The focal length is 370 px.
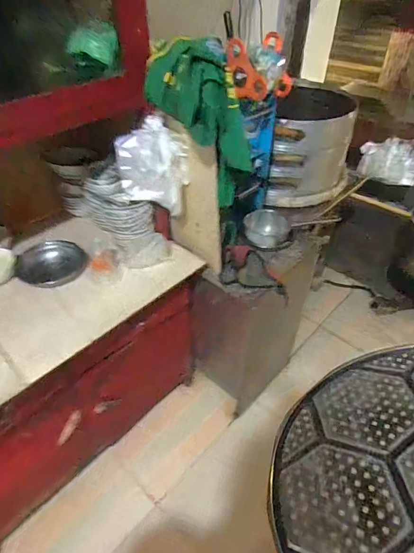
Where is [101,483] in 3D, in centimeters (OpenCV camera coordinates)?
(-44.6, 87.6, 156.4)

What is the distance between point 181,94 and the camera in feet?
2.727

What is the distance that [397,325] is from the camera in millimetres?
2259

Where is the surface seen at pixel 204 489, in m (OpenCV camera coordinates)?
(-0.011, 0.935, 1.628)

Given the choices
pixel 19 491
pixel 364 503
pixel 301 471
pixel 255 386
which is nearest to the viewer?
pixel 364 503

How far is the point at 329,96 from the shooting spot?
1.376 m

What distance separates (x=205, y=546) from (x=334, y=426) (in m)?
1.318

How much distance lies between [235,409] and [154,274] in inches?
33.51

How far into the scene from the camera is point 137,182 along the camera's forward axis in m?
1.073

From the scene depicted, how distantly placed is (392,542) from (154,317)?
34.65 inches

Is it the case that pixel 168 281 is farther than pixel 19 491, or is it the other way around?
pixel 19 491

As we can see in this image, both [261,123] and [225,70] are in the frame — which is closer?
[225,70]

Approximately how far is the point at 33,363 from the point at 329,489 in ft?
2.484

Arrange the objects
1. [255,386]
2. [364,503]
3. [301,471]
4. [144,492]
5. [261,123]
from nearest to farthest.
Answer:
[364,503] < [301,471] < [261,123] < [144,492] < [255,386]

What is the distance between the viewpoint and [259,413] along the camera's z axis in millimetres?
1785

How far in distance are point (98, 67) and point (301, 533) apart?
1.072 meters

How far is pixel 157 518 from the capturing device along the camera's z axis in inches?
60.68

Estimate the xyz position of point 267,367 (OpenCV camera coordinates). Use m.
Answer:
(0.293, 0.443, 1.796)

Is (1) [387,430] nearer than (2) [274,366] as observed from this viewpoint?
Yes

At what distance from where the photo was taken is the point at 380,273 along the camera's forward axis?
2.301 meters

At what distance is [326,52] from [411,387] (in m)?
2.035

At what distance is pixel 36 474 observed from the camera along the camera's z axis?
57.20 inches

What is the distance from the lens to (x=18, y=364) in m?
0.937
